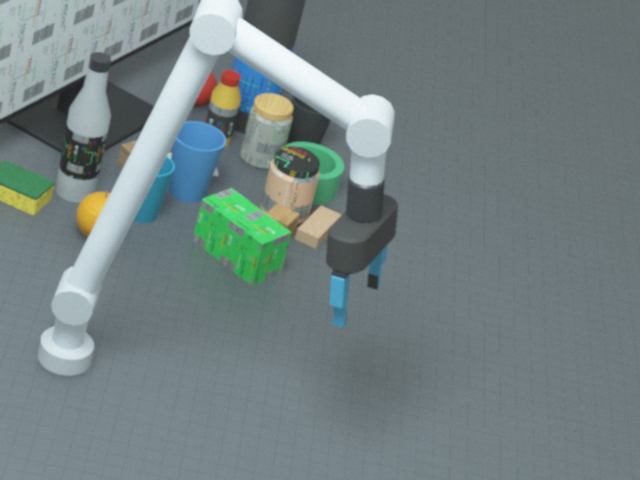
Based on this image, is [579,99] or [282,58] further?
[579,99]

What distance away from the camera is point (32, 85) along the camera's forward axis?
2876mm

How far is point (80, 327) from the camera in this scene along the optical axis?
2.512 meters

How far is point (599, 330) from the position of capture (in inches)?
114.30

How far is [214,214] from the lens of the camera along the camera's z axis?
2.804 meters

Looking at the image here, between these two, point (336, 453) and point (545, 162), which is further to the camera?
point (545, 162)

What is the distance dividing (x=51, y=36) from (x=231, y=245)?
0.409m

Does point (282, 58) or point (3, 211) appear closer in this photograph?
point (282, 58)

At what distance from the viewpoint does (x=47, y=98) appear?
9.623ft

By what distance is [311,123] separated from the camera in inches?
121.21

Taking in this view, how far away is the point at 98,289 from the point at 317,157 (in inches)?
21.20

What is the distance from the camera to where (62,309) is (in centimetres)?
248.1

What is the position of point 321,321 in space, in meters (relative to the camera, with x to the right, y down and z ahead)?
(0.002, 0.115, 2.763)

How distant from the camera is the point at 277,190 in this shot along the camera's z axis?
2.910 metres

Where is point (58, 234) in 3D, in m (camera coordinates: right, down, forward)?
(-0.374, -0.008, 2.791)

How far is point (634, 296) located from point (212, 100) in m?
0.721

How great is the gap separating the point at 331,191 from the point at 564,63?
765mm
